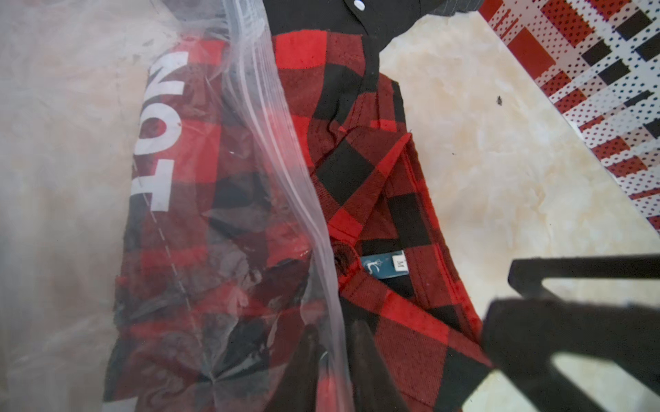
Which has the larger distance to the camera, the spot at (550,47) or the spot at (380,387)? The spot at (550,47) is further.
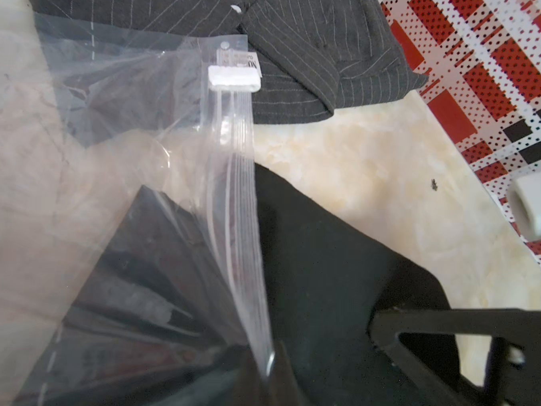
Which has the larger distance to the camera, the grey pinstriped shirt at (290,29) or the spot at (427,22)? The spot at (427,22) is further.
